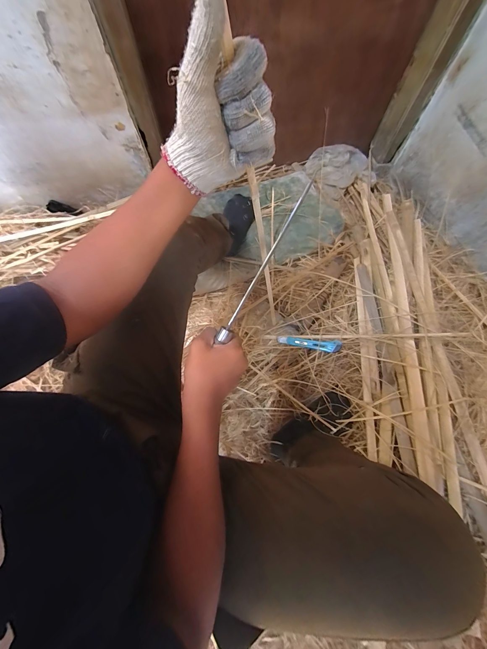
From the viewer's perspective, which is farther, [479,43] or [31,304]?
[479,43]

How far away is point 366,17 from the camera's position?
2.208 ft

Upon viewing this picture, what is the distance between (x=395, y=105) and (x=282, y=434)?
110.5 cm

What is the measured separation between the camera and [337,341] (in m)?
0.653

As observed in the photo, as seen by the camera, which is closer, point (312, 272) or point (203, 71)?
point (203, 71)

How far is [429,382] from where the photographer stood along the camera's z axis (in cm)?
55.8

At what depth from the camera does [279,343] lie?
713 millimetres

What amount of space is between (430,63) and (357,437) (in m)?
1.051

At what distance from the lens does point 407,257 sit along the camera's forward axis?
697 millimetres

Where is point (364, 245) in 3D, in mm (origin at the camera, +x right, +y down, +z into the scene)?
(382, -249, 800)

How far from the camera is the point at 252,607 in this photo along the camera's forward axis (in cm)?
26.6

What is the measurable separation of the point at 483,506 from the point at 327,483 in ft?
1.387

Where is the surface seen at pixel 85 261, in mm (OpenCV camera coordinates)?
(-177, -71, 285)

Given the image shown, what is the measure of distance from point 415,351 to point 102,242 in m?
0.654

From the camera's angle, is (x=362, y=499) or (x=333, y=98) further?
(x=333, y=98)

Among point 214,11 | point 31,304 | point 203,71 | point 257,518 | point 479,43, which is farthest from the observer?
point 479,43

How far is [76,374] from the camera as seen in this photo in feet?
1.299

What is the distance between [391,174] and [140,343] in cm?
112.6

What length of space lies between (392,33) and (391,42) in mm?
19

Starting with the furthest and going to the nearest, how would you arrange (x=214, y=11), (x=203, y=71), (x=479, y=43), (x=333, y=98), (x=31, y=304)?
(x=333, y=98)
(x=479, y=43)
(x=31, y=304)
(x=203, y=71)
(x=214, y=11)

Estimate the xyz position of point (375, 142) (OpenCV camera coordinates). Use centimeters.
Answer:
(50.0, -69.0, 96.5)

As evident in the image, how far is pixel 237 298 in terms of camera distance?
2.719 ft

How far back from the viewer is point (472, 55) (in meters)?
0.652
